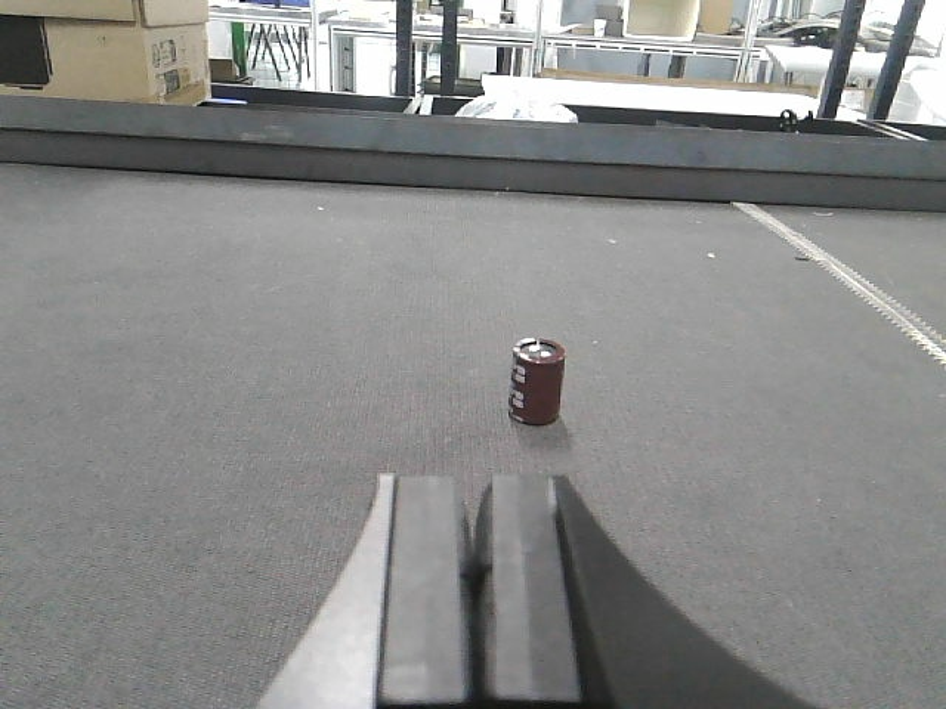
The true width of the cylindrical capacitor is 3 cm.
The longest measurement of the cylindrical capacitor is around 5 cm.
In camera coordinates, the cylindrical capacitor has a depth of 41 cm.
